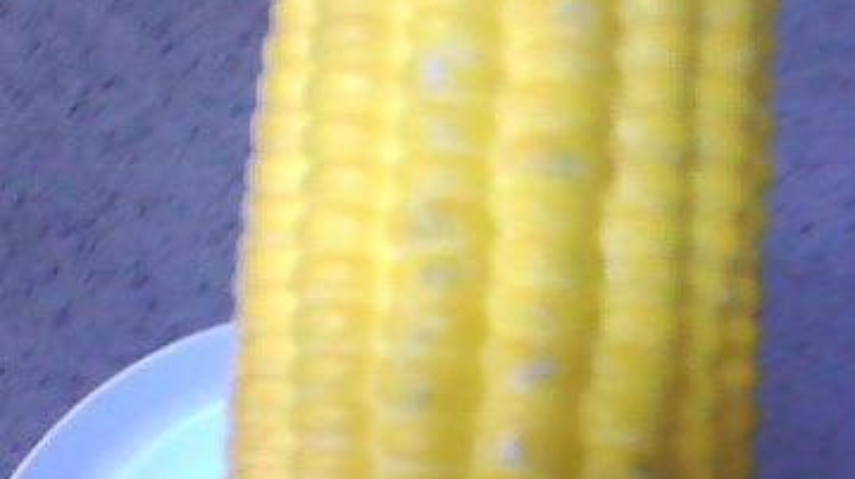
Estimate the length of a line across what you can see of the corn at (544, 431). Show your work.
Actual size ≈ 4.1 cm
Opposite edges: (233, 414), (747, 443)
Size in the image = √((747 - 233)² + (443 - 414)²) = 515 px
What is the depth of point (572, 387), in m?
0.08
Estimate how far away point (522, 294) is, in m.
0.08
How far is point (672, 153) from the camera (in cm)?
8.7
